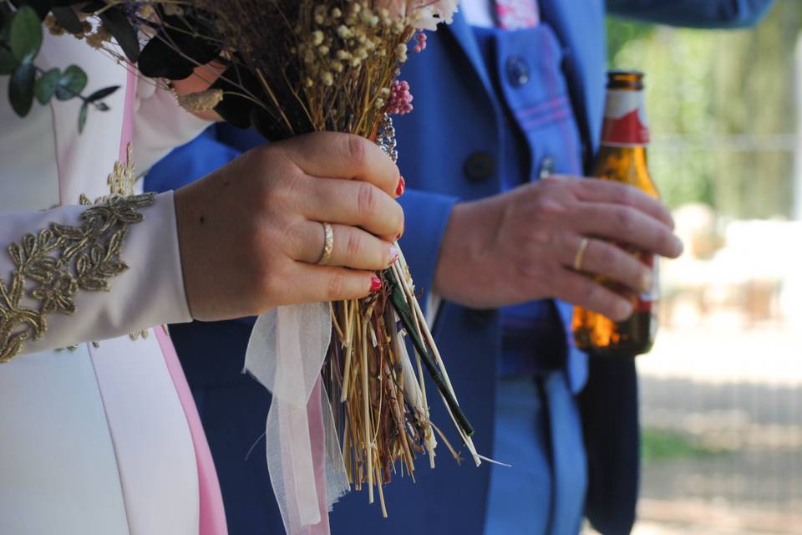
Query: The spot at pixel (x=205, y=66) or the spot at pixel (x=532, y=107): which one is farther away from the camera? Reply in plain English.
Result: The farther one is the spot at pixel (x=532, y=107).
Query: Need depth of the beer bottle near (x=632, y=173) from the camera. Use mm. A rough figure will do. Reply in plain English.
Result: Roughly 1224 mm from the viewpoint.
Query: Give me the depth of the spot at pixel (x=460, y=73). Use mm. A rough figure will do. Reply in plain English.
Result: It's roughly 1198 mm from the lens.
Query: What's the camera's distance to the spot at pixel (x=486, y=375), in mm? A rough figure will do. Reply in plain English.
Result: The camera is 1181 mm from the spot at pixel (x=486, y=375).
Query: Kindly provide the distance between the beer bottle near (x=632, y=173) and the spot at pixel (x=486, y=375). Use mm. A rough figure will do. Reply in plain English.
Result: About 194 mm.
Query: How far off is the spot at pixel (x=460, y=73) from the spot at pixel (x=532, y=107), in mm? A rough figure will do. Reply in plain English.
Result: It's about 78 mm.
